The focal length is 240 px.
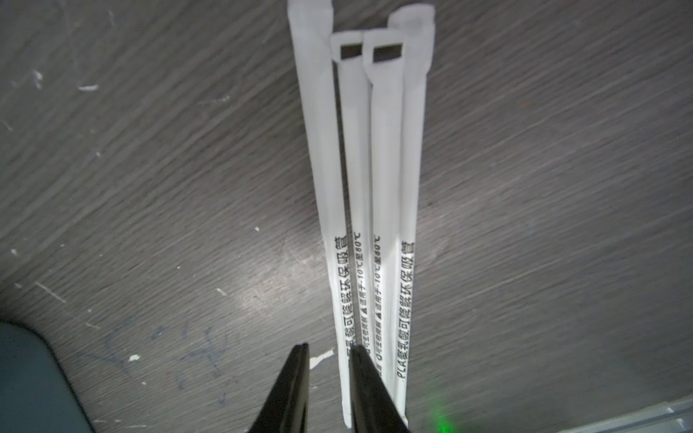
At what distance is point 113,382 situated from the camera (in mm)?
162

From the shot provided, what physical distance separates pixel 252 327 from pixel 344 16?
14.6 cm

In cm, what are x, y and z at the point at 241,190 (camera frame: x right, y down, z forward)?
(-4.2, -1.1, 10.8)

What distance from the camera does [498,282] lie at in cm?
12.6

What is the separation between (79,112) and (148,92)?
0.031 m

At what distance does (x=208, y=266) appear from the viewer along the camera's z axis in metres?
0.124

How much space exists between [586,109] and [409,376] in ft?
0.513

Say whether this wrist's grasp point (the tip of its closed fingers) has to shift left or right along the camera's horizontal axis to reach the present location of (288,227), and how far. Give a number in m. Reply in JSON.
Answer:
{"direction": "left", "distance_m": 0.024}

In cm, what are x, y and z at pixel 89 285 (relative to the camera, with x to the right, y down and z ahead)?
(-13.3, 3.4, 13.0)

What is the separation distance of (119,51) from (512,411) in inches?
11.20

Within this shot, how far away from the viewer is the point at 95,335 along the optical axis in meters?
0.145

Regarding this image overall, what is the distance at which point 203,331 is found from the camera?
0.143 m

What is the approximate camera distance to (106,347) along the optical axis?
0.488 feet

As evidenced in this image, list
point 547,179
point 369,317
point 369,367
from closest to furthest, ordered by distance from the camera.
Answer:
1. point 369,367
2. point 547,179
3. point 369,317

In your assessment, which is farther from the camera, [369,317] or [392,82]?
[369,317]

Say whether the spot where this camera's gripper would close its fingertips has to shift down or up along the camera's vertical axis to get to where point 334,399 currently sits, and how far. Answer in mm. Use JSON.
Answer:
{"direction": "down", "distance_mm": 66}

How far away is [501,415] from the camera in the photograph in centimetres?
17.2

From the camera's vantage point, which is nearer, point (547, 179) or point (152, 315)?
point (547, 179)

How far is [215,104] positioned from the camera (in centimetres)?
9.4

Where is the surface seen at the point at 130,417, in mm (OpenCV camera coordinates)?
(-152, 137, 178)

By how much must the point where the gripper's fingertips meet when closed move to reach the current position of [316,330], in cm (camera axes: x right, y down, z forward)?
(-1.3, 1.1, 4.6)

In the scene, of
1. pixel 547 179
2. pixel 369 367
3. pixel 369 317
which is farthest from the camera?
pixel 369 317

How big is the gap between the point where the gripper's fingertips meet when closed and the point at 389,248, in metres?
0.049

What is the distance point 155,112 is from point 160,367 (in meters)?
0.148

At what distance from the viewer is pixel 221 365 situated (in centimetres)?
15.4
